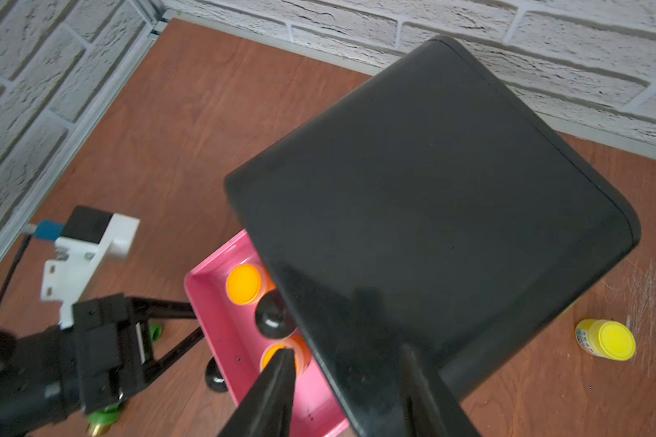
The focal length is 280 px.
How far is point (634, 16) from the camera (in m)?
0.263
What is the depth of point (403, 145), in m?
0.180
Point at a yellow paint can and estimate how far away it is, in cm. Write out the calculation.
Pixel: (605, 340)
Edge pixels: (602, 357), (608, 320)
Size in the image = sqrt((608 - 602)**2 + (357 - 320)**2) = 37 px
Physical size ~ 3.5 cm
Depth = focal length * physical size / size in the image = 280 * 3.5 / 37 = 26.5 cm
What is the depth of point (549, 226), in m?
0.154
